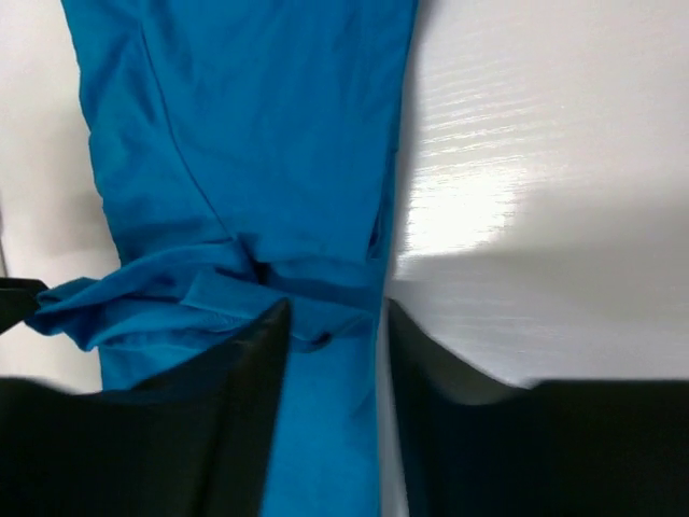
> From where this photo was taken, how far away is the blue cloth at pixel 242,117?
It's roughly 20.6 cm from the lens.
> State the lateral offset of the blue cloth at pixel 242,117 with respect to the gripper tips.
Estimate: 4.9 cm to the left.
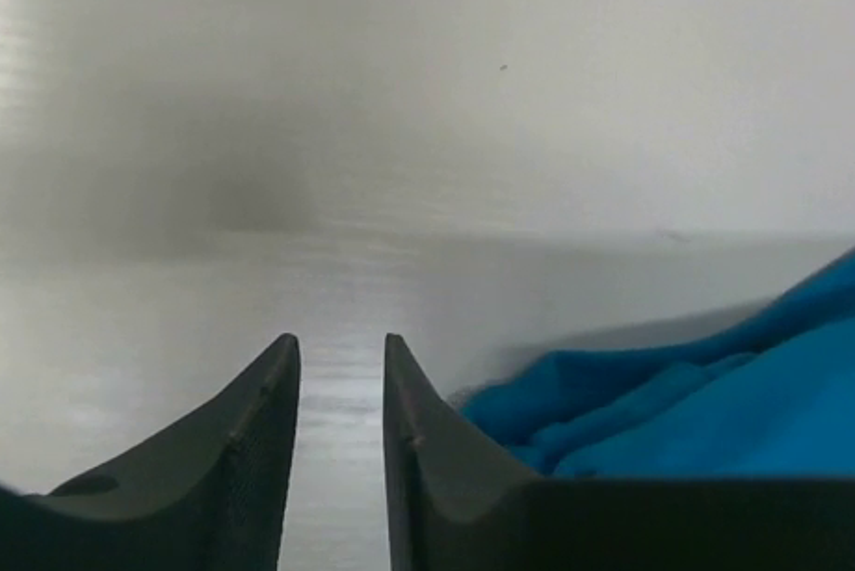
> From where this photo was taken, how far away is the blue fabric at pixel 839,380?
It's roughly 21.1 cm from the lens.
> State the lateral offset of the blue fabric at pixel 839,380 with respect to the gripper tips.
Estimate: 14.4 cm to the right.
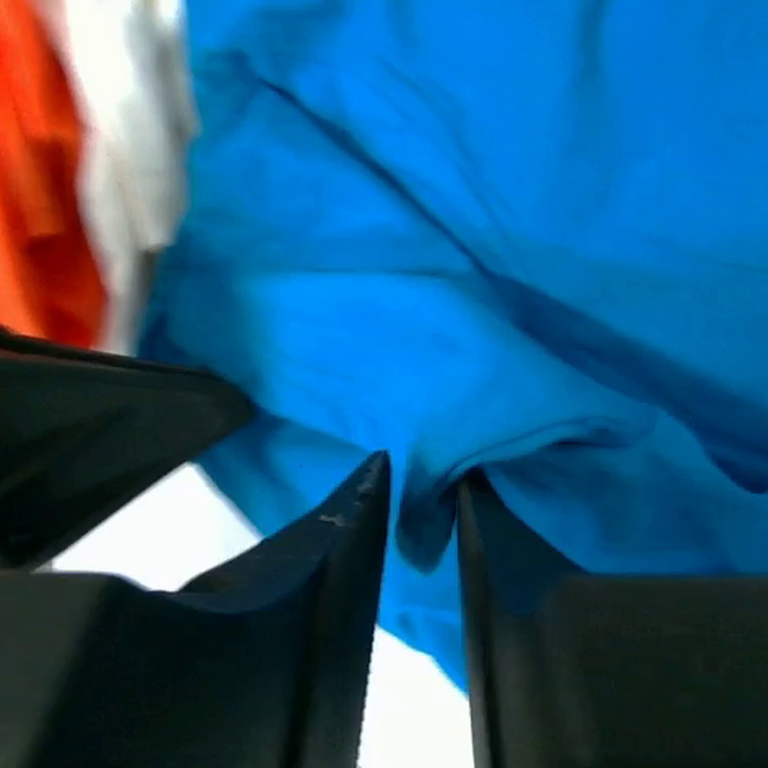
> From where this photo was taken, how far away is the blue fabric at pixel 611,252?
It's roughly 14.5 cm from the lens.
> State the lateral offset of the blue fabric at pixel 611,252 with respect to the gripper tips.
Estimate: 4.3 cm to the right.
